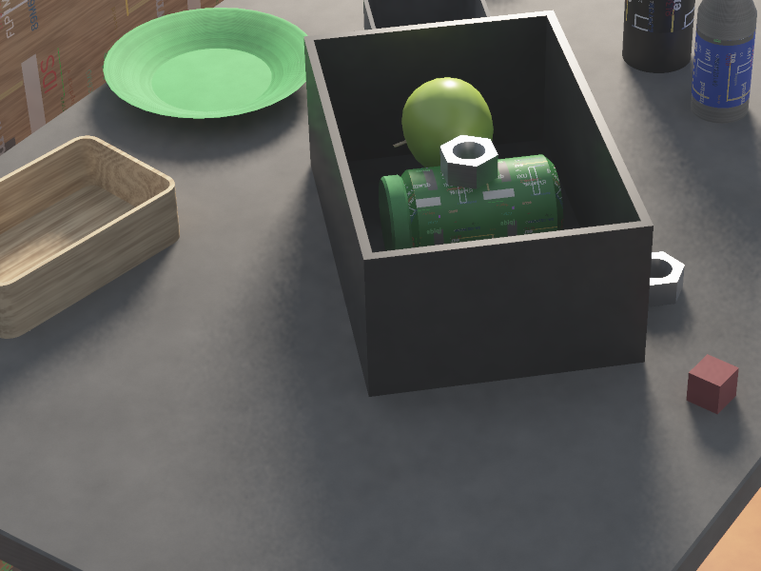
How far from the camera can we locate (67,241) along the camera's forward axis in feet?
5.364

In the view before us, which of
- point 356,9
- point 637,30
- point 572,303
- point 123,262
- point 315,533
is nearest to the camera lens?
point 315,533

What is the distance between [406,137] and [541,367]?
22.8cm

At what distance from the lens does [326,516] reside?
138.5 cm

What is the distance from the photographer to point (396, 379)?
1.476m

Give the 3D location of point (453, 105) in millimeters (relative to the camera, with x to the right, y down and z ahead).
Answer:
(55, -136, 1585)

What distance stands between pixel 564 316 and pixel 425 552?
0.212 meters

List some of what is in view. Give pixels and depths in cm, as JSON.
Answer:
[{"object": "plate", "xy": [207, 63], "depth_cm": 184.1}, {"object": "nut", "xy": [468, 162], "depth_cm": 154.3}]

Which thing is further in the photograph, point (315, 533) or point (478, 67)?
point (478, 67)

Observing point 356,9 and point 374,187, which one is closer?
point 374,187

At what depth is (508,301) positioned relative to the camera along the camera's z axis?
145.0cm

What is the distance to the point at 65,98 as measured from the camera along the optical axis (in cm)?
199.1

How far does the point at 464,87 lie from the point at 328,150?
0.400 ft

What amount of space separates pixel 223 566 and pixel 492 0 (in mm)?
753

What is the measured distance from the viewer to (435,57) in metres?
1.669

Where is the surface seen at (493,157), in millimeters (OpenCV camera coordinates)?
(83, -94, 1548)

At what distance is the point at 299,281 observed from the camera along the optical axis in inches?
62.65

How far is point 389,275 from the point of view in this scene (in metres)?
1.420
